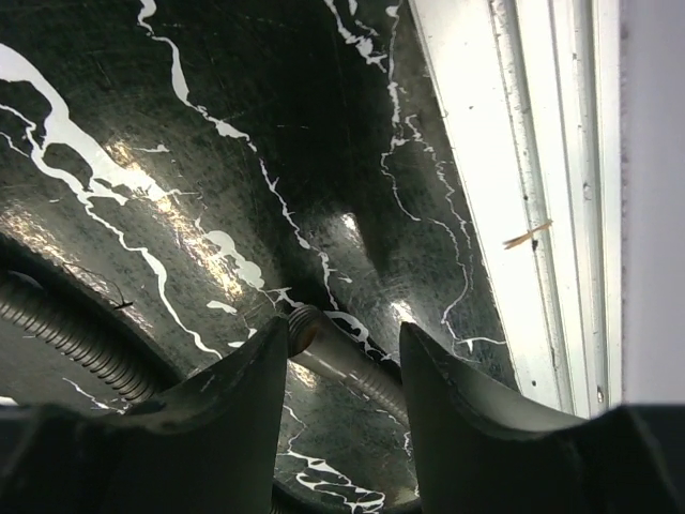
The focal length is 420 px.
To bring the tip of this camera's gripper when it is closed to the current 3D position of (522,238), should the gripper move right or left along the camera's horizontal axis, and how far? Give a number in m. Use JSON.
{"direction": "right", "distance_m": 0.069}

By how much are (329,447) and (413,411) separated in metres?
0.130

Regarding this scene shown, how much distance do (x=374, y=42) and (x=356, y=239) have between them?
0.207 feet

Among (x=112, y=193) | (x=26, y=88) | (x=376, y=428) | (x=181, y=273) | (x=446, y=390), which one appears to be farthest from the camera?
(x=376, y=428)

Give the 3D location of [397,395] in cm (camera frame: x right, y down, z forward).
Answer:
(2.3, 6.2, 19.2)

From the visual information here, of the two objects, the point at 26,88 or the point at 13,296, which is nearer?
the point at 26,88

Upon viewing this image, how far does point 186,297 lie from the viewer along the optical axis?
0.513 ft

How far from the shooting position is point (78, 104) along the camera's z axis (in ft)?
0.362

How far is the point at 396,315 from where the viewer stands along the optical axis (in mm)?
173

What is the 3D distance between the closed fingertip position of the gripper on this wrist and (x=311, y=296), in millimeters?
17

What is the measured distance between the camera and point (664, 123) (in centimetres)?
13.3

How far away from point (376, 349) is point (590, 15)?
0.449 ft

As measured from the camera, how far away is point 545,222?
0.156 meters

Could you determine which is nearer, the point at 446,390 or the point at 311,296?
the point at 446,390

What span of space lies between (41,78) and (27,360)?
0.387ft

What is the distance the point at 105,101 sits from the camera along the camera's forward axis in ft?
0.364

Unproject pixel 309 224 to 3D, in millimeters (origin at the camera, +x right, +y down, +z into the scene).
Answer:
(-12, -13, 142)

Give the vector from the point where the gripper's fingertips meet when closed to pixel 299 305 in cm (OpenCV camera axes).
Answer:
(-1.7, -0.2, 1.4)

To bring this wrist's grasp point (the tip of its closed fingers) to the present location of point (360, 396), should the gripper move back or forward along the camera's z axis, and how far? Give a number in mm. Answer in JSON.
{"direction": "forward", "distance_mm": 57}

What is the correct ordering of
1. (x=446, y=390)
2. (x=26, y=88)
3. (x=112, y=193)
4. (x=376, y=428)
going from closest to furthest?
(x=446, y=390)
(x=26, y=88)
(x=112, y=193)
(x=376, y=428)

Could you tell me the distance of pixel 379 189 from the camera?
137 millimetres

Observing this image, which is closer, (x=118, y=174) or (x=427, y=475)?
(x=427, y=475)

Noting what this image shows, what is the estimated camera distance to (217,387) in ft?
0.262

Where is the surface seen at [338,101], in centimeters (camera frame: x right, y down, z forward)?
(-0.2, -4.5, 11.7)

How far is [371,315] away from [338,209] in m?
0.052

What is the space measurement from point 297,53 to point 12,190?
0.308 feet

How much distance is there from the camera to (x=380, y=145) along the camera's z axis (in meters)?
0.127
